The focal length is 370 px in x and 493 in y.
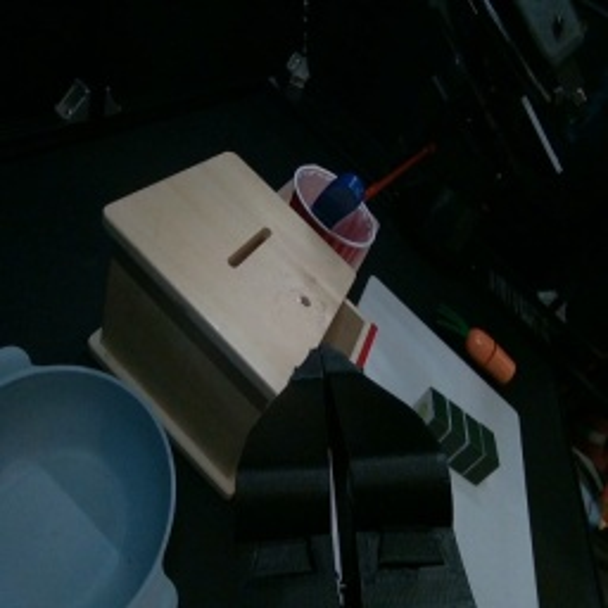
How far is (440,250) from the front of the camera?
67.4 centimetres

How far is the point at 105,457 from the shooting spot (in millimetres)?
217
